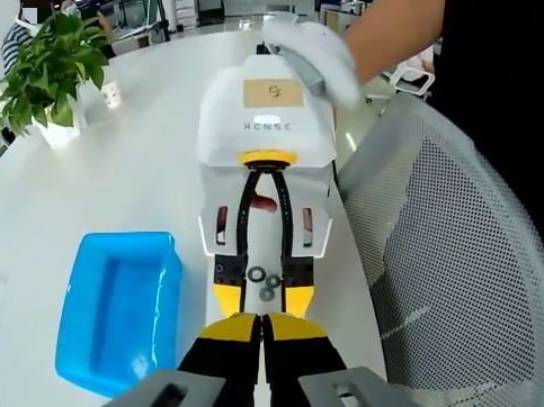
farther of the spot at pixel (x=204, y=289) and the spot at pixel (x=277, y=86) = The spot at pixel (x=204, y=289)
farther of the spot at pixel (x=401, y=288) and the spot at pixel (x=235, y=174) = The spot at pixel (x=401, y=288)
farther of the spot at pixel (x=424, y=215) and the spot at pixel (x=302, y=146) = The spot at pixel (x=424, y=215)
the spot at pixel (x=302, y=97) camera range = 9.1 cm
3D dist the spot at pixel (x=204, y=289) to the spot at pixel (x=235, y=174) = 14.2 cm
distance from the spot at pixel (x=424, y=215) to the spot at pixel (x=302, y=97) = 20.6 cm
Distance (the spot at pixel (x=302, y=146), the spot at pixel (x=401, y=288)) = 21.9 cm
